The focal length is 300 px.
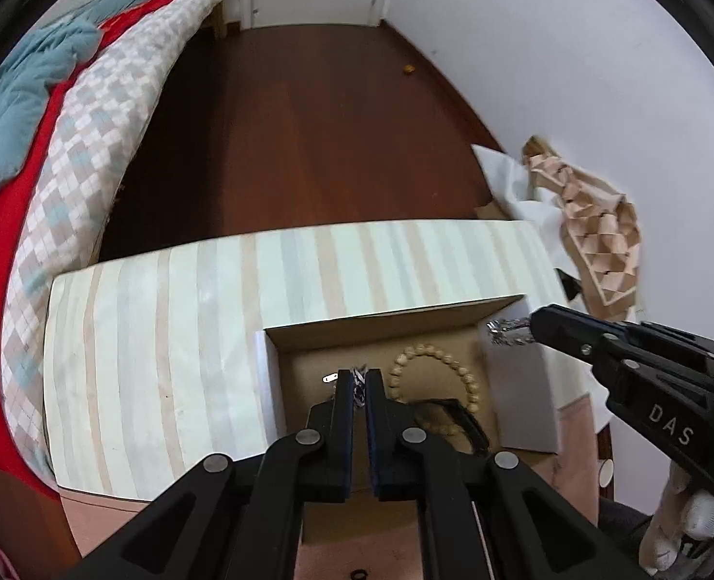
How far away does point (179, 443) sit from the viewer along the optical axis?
171 millimetres

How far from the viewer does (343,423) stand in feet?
0.259

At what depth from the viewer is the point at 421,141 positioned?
0.992 meters

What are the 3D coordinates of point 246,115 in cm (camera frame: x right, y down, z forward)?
(-40.7, -65.1, 90.7)

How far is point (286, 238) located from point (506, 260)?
0.219 metres

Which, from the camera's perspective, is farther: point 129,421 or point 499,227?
point 499,227

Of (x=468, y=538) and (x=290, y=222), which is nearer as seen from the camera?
(x=468, y=538)

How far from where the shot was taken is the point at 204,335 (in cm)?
20.5

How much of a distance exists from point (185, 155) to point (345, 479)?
1.059 meters

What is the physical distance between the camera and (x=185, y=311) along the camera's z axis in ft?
0.685

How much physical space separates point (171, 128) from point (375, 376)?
1206 mm

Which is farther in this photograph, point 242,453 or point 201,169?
point 201,169

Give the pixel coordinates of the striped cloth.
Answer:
(170, 349)

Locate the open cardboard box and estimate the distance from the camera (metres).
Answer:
[523, 388], 0.187 metres

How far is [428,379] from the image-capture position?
0.221 metres

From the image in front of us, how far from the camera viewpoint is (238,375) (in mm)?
200

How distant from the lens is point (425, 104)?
3.640ft

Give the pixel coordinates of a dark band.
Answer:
(455, 415)

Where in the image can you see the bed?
[87,132]

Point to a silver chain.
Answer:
(359, 377)

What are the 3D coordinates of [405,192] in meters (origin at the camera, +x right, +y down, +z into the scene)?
(0.148, -0.301, 0.874)

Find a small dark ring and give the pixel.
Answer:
(359, 575)

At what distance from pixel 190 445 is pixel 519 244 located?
37.0cm
